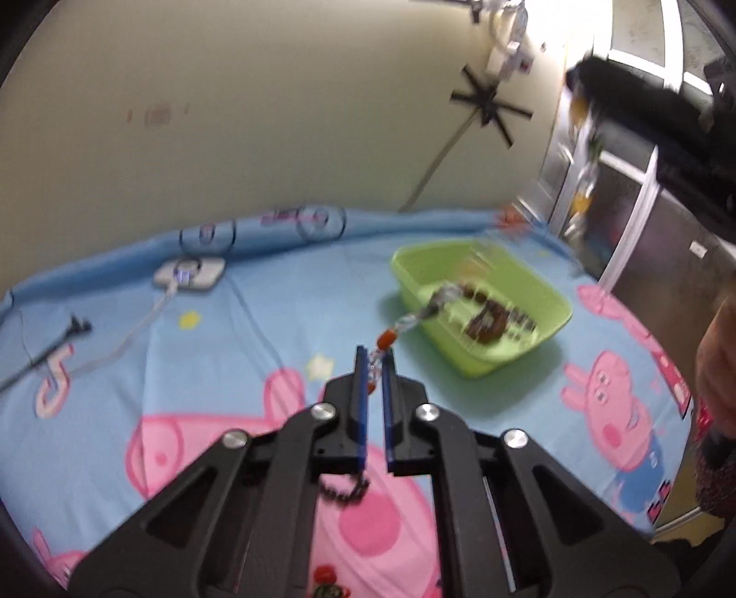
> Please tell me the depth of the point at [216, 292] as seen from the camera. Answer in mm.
Somewhere near 299 millimeters.
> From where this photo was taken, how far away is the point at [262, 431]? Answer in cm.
18.7 centimeters from the camera.
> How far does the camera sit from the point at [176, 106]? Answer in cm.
Roughly 21.7 centimeters.
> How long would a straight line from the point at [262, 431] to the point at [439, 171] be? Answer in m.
I get 0.454 meters.
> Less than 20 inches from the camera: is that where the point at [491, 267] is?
Yep
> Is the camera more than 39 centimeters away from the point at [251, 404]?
Nope
